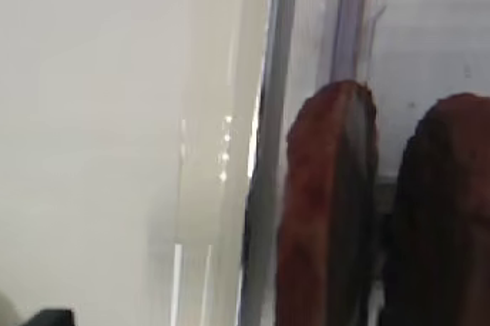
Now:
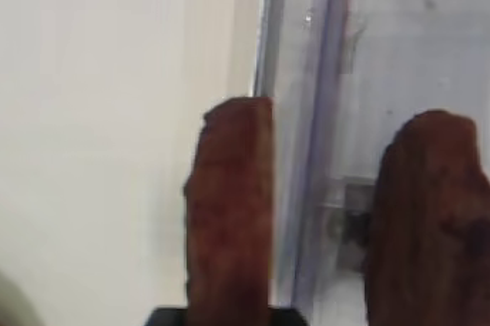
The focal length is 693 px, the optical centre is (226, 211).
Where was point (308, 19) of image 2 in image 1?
[322, 0]
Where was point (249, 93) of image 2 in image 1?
[259, 82]
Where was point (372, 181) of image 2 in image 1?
[393, 179]
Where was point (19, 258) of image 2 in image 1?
[10, 271]
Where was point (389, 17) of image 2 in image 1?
[408, 0]
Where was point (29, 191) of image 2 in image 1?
[20, 198]
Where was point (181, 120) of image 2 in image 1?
[182, 117]
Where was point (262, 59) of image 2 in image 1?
[269, 48]
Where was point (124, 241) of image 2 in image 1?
[123, 251]
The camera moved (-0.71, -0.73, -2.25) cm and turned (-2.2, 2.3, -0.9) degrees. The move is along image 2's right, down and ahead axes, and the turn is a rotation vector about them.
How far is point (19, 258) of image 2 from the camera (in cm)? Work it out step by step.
In image 1: (10, 271)
Lens distortion: small
Without the rotation = (10, 271) rotated by (2.2, -2.3, 0.9) degrees = (-21, 241)
Parallax in x = -21 − 19 = -40 px
Pixels from centre = -21 − 226 = -247 px
Depth = (focal length × move right − pixels from centre × move ahead) / parallax = (693 × (-0.71) − (-247) × (-2.25)) / (-40) = (-492.03 − 555.75) / (-40) = -1047.78 / (-40) = 26.2 cm
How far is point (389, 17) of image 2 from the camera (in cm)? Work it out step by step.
In image 1: (408, 0)
Lens distortion: small
Without the rotation = (408, 0) rotated by (2.2, -2.3, 0.9) degrees = (384, -25)
Parallax in y = -25 − 17 = -42 px
Pixels from centre = -25 − 211 = -236 px
Depth = (focal length × move down − pixels from centre × move ahead) / parallax = (693 × (-0.73) − (-236) × (-2.25)) / (-42) = (-505.89 − 531) / (-42) = -1036.89 / (-42) = 24.7 cm
